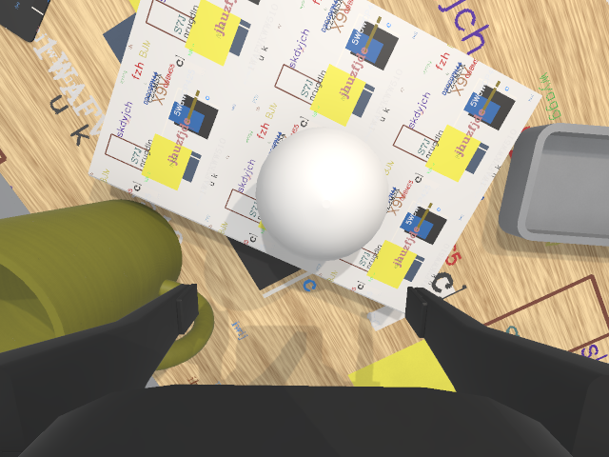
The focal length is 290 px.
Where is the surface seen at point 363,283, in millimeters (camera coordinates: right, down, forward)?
(33, 31, 166)

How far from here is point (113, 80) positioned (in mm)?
162

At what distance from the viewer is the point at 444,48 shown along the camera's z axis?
0.140m

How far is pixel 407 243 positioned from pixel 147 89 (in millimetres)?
156

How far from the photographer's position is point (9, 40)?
157mm

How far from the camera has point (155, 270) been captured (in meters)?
0.150

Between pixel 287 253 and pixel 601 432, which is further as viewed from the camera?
pixel 287 253

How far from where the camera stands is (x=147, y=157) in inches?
5.94

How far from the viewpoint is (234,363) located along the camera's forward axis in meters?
0.199

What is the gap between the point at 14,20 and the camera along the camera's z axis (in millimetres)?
155

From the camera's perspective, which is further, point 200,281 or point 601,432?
point 200,281

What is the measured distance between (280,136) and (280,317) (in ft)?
0.376

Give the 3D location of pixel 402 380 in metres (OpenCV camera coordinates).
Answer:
(0.069, 0.106, 0.202)

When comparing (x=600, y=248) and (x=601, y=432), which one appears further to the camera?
(x=600, y=248)

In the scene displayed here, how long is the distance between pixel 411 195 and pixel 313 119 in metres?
0.065

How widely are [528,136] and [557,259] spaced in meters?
0.083

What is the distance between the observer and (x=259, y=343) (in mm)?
196
